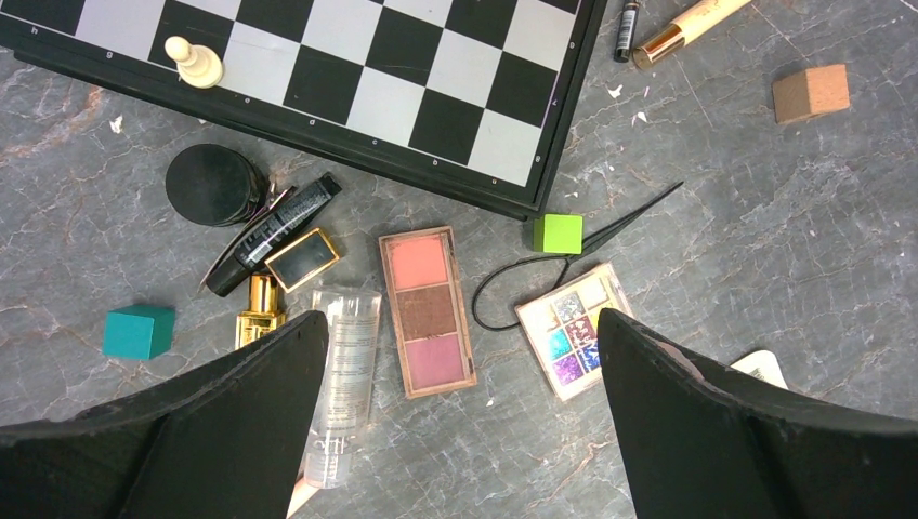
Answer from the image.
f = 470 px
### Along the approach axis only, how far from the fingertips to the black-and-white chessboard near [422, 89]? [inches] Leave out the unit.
6.4

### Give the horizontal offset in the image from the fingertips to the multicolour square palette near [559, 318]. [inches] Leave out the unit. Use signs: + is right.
2.5

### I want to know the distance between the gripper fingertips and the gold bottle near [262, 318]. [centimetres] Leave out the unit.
17.4

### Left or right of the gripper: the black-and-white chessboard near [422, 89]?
left

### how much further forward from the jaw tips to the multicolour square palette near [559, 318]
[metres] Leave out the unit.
0.088

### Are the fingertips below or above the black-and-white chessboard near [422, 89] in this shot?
below

